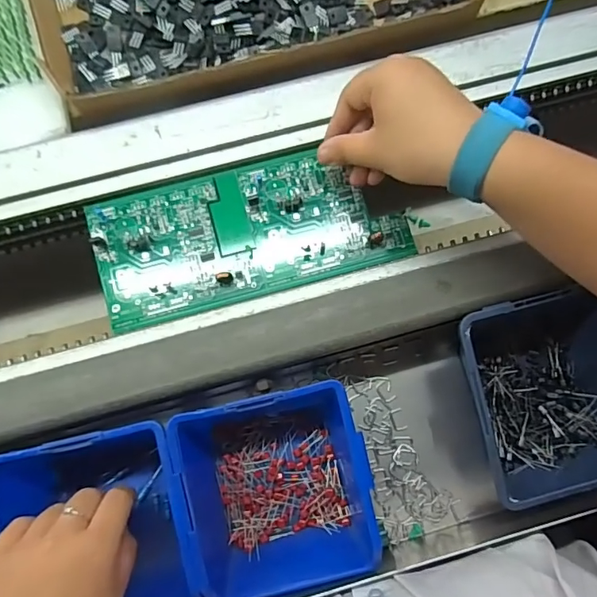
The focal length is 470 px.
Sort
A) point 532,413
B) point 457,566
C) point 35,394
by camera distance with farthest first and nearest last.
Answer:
point 532,413 > point 35,394 > point 457,566

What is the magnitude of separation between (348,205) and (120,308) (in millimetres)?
176

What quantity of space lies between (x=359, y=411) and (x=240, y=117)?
234 mm

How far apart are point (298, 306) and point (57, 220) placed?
0.608 feet

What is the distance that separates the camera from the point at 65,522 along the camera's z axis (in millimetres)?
271

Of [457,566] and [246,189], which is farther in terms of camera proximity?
[246,189]

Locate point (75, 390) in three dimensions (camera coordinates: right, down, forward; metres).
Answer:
(-0.146, 0.062, 0.312)

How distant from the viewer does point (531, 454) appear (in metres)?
0.338

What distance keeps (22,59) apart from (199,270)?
20.0 centimetres

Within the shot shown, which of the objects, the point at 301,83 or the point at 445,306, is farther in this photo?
the point at 301,83

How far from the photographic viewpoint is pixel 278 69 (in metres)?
0.353

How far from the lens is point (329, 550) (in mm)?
321

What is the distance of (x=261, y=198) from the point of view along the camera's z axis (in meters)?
0.351

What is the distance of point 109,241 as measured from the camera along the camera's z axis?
34.4 centimetres

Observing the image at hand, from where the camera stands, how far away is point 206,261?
0.342 m

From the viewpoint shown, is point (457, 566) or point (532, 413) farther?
point (532, 413)

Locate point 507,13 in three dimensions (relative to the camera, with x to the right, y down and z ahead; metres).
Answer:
(0.165, -0.220, 0.391)

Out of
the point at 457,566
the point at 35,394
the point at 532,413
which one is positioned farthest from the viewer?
the point at 532,413

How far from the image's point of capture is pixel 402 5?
14.74 inches

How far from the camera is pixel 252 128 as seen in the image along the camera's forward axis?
35.1 cm

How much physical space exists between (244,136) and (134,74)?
0.093 meters

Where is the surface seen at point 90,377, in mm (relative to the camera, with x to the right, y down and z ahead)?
(-136, 54, 314)

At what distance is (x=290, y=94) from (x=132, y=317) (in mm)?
193
